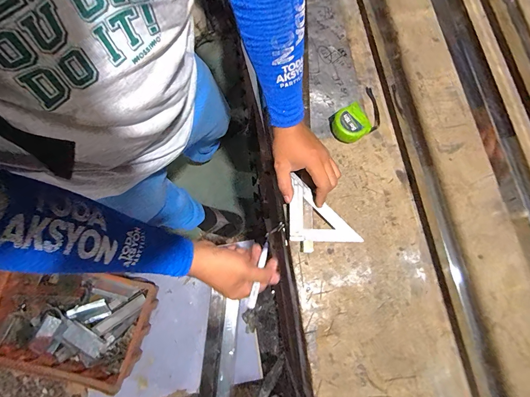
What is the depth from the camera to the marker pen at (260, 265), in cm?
47.5
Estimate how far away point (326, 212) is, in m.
0.522
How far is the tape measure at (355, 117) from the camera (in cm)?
58.7
